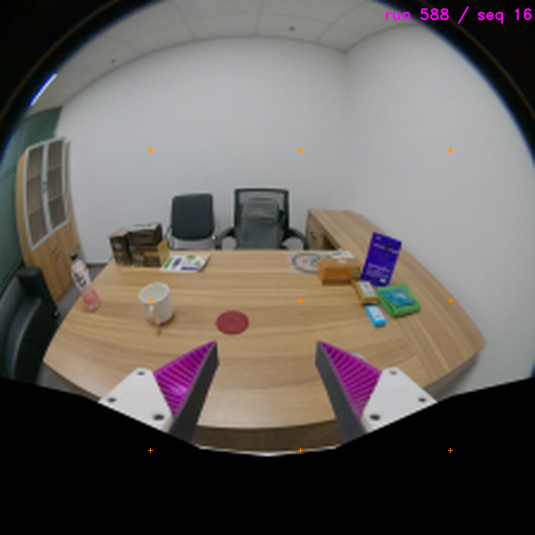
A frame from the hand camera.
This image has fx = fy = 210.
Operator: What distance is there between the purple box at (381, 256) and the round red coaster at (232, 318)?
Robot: roughly 55.8 centimetres
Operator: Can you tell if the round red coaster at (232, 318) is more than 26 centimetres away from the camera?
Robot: yes
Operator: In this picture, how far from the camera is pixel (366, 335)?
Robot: roughly 51.5 centimetres
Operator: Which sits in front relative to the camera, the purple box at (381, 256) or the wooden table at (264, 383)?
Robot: the wooden table
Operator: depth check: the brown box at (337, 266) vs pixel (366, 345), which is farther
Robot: the brown box at (337, 266)
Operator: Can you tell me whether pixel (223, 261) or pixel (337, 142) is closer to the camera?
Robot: pixel (223, 261)
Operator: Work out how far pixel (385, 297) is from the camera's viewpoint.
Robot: roughly 61.5 centimetres
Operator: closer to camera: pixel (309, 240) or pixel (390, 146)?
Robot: pixel (390, 146)
